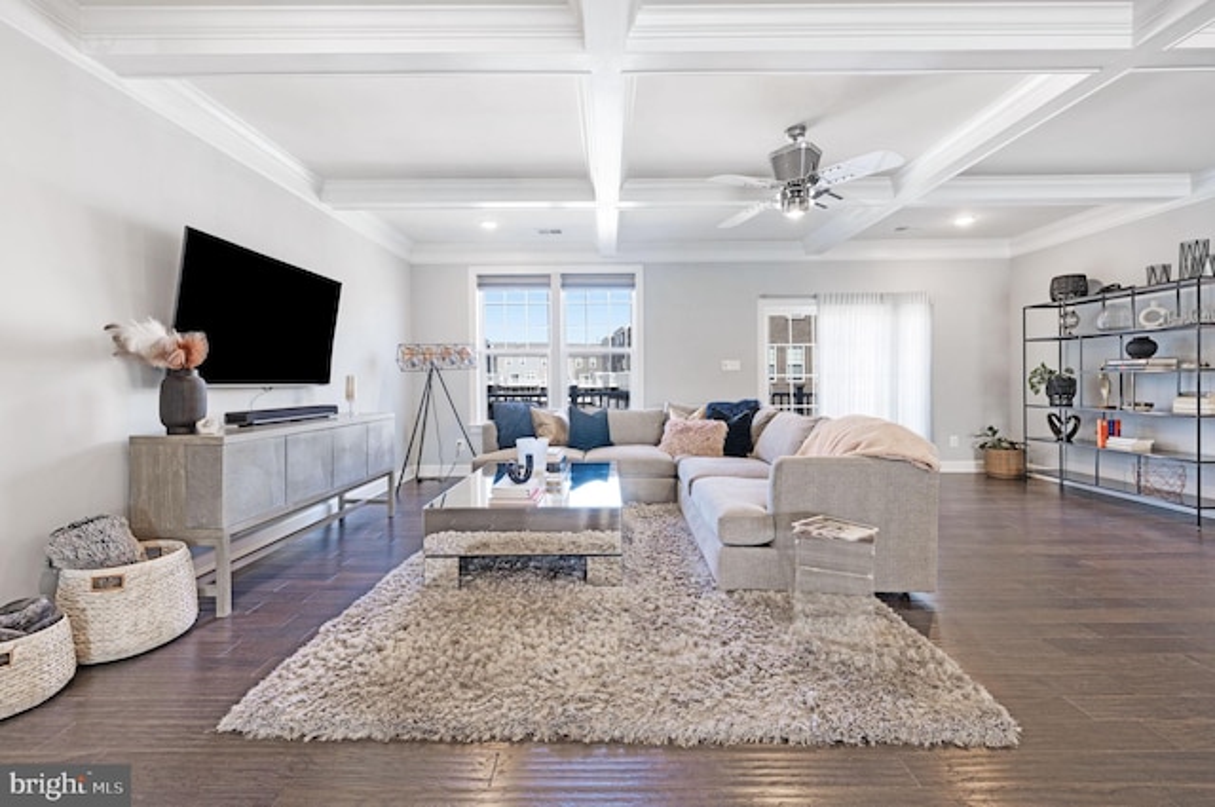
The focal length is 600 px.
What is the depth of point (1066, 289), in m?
5.543
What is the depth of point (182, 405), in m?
2.748
